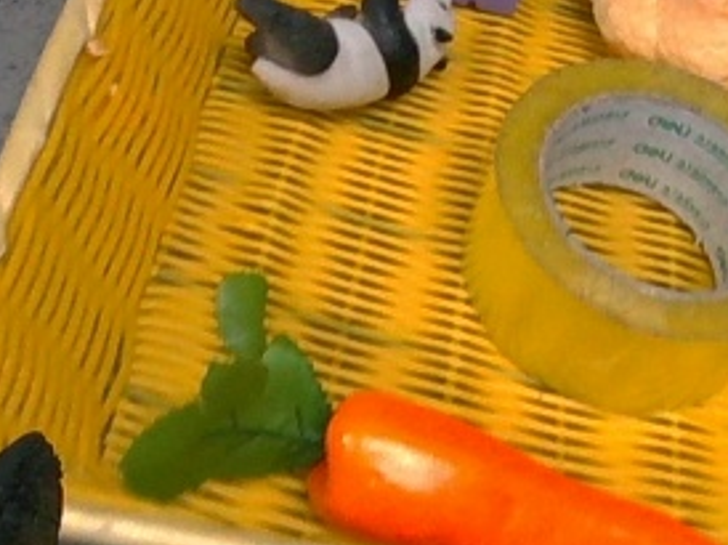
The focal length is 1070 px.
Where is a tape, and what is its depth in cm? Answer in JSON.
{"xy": [599, 333], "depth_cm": 30.6}
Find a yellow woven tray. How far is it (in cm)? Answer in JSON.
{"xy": [150, 179], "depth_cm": 33.7}
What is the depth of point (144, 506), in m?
0.234
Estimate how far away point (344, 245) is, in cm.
35.7
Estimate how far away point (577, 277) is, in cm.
30.4
